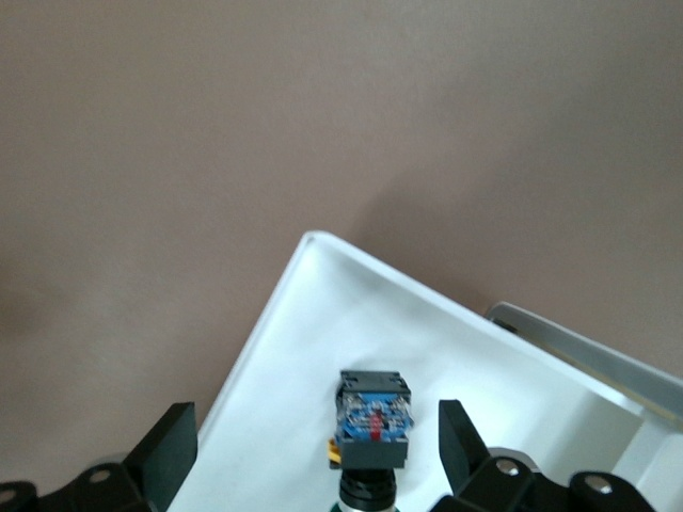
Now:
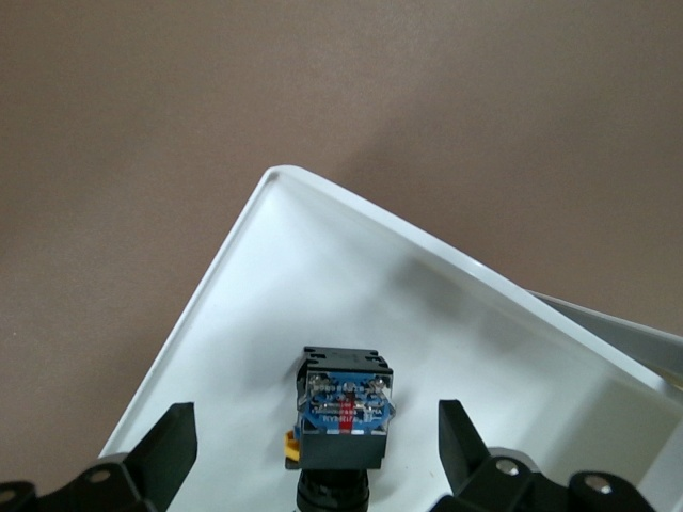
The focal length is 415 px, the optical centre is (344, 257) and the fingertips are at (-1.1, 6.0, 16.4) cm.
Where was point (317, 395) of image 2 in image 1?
[352, 411]
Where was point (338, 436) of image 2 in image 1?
[370, 444]
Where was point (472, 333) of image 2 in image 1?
[475, 357]
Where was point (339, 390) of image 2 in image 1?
[369, 407]
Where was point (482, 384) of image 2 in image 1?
[488, 398]
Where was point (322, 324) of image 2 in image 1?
[353, 355]
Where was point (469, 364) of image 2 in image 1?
[475, 382]
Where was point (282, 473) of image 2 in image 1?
[327, 472]
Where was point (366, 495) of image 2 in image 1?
[394, 489]
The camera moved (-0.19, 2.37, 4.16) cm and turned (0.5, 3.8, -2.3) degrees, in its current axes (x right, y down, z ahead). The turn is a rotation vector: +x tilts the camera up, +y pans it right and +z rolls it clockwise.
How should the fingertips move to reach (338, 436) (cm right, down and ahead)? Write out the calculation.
Match in image 1: (370, 444)
Lens distortion: small
Without the rotation = (370, 444) rotated by (-0.5, -3.8, 2.3) degrees = (335, 448)
Parallax in y = 448 - 436 = 12 px
Pixels from centre = 448 - 257 = 191 px
Depth = (focal length * move down - pixels from centre * move ahead) / parallax = (415 * 2.37 - 191 * 4.16) / 12 = (983.55 - 794.56) / 12 = 188.99 / 12 = 15.7 cm
Right of the camera = (x - centre x) * depth / focal length = (338 - 344) * 15.7 / 415 = -0.2 cm
Down from the camera = (y - centre y) * depth / focal length = (436 - 257) * 15.7 / 415 = 6.8 cm
Offset = (right, down, depth) - fingertips = (-0.2, 6.8, 15.7) - (-1.1, 6.0, 16.4) = (0.9, 0.8, -0.7) cm
Between the fingers? yes
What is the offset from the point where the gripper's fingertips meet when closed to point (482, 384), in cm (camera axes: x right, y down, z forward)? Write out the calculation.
Match in image 1: (488, 398)
Lens distortion: small
Without the rotation = (488, 398) rotated by (-0.5, -3.8, 2.3) degrees = (453, 404)
Parallax in x = 453 - 482 = -29 px
Pixels from centre = 453 - 344 = 109 px
Depth = (focal length * move right - pixels from centre * move ahead) / parallax = (415 * (-0.19) - 109 * 4.16) / (-29) = (-78.85 - 453.44) / (-29) = -532.29 / (-29) = 18.4 cm
Right of the camera = (x - centre x) * depth / focal length = (482 - 344) * 18.4 / 415 = 6.1 cm
Down from the camera = (y - centre y) * depth / focal length = (384 - 257) * 18.4 / 415 = 5.6 cm
Offset = (right, down, depth) - fingertips = (6.1, 5.6, 18.4) - (-1.1, 6.0, 16.4) = (7.2, -0.4, 2.0) cm
Between the fingers? no
